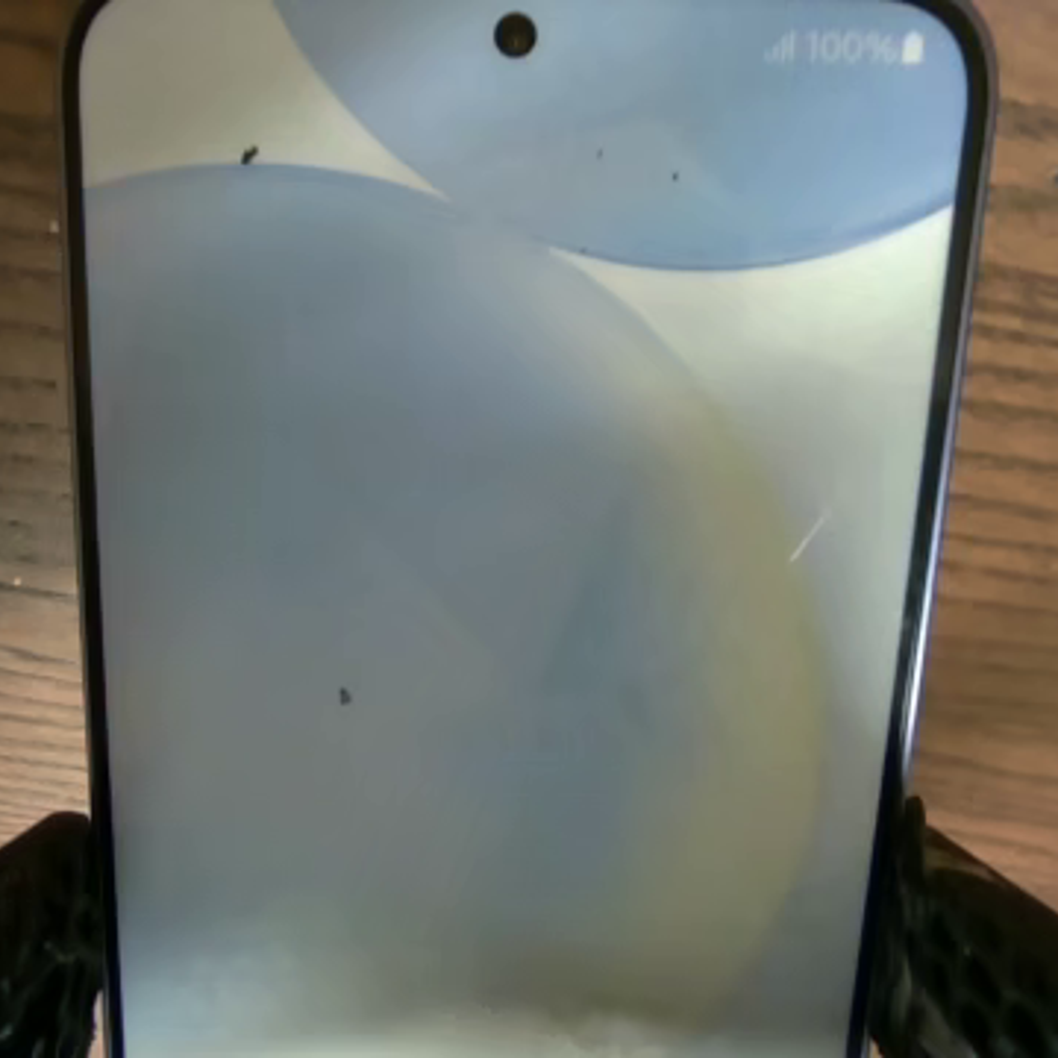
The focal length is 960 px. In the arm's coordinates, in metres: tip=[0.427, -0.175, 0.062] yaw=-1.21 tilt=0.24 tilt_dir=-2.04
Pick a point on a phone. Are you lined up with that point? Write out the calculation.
Phone: at (518, 265)
Where the gripper would land: (495, 868)
Offset right in the image ≈ 0.003 m
Offset up in the image ≈ 0.057 m
Image right, in the arm's axes = (cos(yaw), sin(yaw)) = (cos(-1.21), sin(-1.21)) = (0.353, -0.936)
Image up, in the arm's axes = (-sin(yaw), cos(yaw)) = (0.936, 0.353)
Move = offset right × image right + offset up × image up = 0.003 × (0.353, -0.936) + 0.057 × (0.936, 0.353) = (0.054, 0.017) m
Goal = tip + move = (0.427, -0.175) + (0.054, 0.017) = (0.481, -0.158) m
Length of the move = √(0.054² + 0.017²) = 0.057 m
Lined up (within 0.02 m)? 0.057 ≥ 0.02, so no
